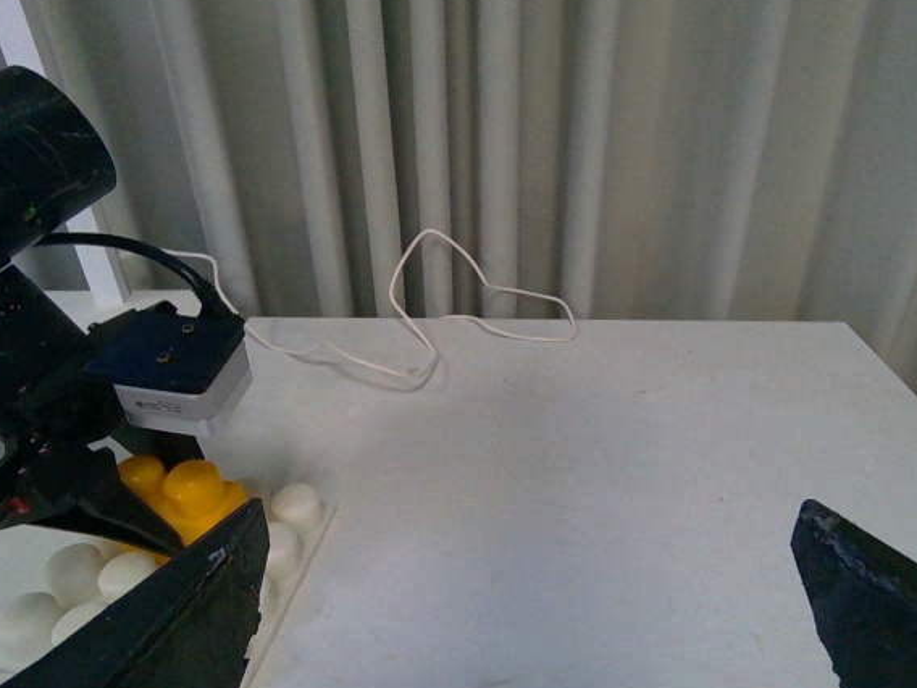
[request] Relative to my fingertips, how far to the side is the yellow block at [191, 490], in m? A rough figure will do.
[reply] left: 0.14
[request] How far ahead of your fingertips is the yellow block at [191, 490], counting only the way the gripper faces, in m? A rough figure will do.
[reply] 0.15
